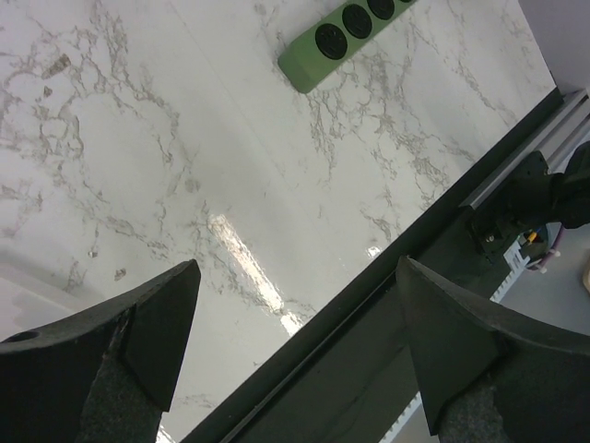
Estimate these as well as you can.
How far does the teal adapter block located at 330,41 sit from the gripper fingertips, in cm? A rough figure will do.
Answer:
29cm
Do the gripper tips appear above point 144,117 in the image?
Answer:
no
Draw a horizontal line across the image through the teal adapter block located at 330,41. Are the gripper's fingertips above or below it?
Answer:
below
